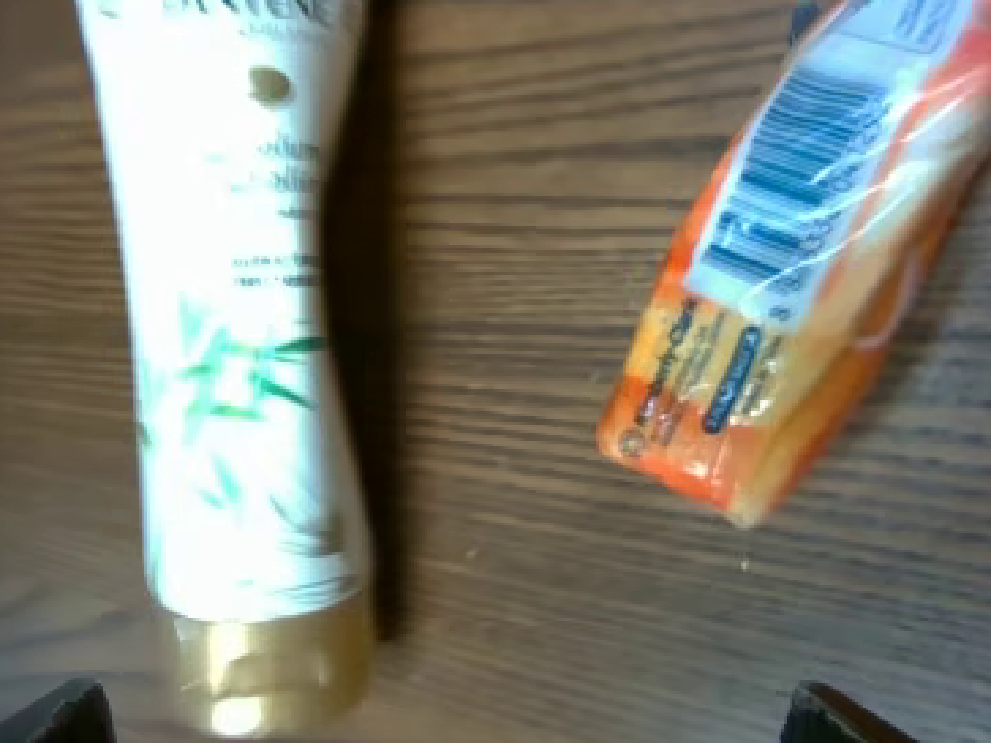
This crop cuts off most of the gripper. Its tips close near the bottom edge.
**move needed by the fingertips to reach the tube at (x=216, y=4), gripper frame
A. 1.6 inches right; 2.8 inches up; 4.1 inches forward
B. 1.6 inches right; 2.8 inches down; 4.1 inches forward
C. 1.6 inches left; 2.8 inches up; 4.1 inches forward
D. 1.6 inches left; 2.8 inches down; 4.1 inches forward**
C

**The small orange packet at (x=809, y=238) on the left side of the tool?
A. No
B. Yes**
A

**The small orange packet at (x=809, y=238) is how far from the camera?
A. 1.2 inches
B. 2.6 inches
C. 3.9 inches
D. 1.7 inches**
C

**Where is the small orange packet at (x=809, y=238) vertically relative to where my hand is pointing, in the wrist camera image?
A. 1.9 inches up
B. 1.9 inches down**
A

